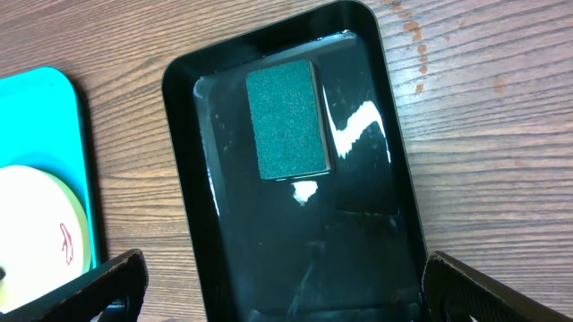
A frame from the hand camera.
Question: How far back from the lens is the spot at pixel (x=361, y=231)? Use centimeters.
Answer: 25.3 centimeters

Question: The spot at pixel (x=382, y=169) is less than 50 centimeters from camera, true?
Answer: yes

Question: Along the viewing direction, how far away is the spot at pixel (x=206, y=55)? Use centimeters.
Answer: 25.5 centimeters

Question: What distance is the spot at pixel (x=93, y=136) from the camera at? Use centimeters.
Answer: 33.4 centimeters

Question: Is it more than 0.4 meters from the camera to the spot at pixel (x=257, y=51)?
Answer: no

